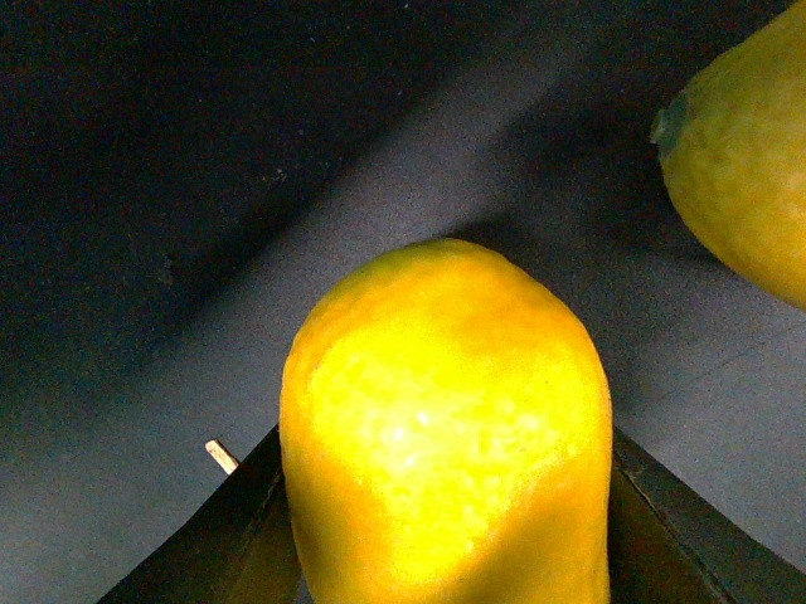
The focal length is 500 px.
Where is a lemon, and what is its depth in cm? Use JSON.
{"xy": [441, 429], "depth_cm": 6.0}
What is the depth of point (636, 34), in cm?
9.6
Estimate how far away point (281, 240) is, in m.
0.114
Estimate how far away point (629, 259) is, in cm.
10.4
